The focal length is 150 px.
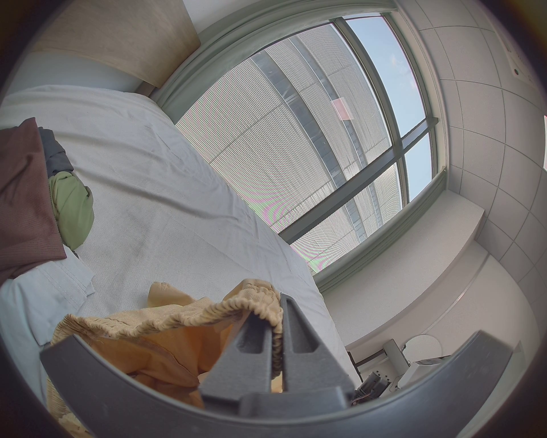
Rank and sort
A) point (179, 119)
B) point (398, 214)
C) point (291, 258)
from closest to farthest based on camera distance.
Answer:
point (179, 119) < point (291, 258) < point (398, 214)

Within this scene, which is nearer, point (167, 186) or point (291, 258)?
point (167, 186)

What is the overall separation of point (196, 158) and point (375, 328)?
7.745 feet

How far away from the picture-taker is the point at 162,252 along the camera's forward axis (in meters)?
0.264

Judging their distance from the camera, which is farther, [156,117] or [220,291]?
[156,117]

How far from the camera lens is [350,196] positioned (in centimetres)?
132.2

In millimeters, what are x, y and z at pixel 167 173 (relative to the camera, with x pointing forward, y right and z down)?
(432, -366, -159)

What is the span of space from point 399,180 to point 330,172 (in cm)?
103.5

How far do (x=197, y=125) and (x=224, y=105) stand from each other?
9.42 inches

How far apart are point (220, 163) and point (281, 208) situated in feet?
2.195

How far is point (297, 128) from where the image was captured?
1.061m

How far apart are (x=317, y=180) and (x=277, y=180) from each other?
15.72 inches

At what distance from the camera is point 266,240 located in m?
0.915

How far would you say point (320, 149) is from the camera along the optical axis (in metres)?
1.187

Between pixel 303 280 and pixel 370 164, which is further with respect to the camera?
pixel 370 164

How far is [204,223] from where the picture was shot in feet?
1.540

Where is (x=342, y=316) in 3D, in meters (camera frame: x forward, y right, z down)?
(1.556, 0.876, 1.235)

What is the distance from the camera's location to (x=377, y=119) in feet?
3.706

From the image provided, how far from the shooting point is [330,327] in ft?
2.706

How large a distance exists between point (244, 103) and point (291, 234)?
1194mm

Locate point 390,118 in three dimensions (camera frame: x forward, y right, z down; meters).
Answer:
(1.069, 1.209, -1.033)

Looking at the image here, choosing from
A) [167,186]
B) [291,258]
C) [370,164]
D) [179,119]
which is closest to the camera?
[167,186]

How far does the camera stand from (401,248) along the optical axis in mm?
1620
